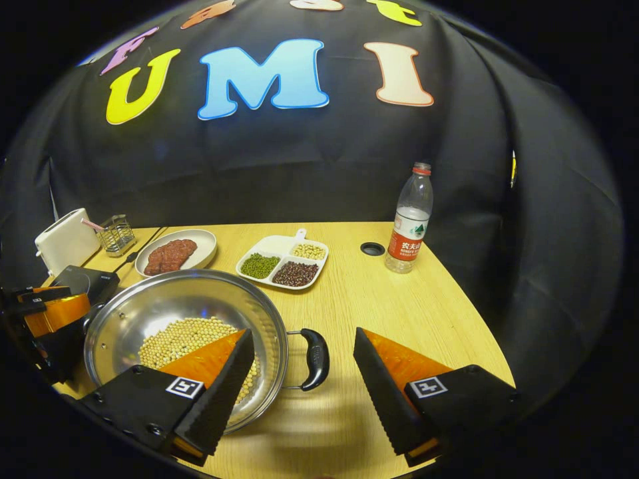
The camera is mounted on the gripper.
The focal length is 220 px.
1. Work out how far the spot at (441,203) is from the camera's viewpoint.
approx. 59.5 cm
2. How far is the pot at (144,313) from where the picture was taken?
approx. 22.9 cm
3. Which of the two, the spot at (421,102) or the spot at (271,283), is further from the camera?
the spot at (421,102)
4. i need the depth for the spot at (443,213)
approx. 60.7 cm
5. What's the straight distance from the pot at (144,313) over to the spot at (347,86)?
approx. 71.7 cm
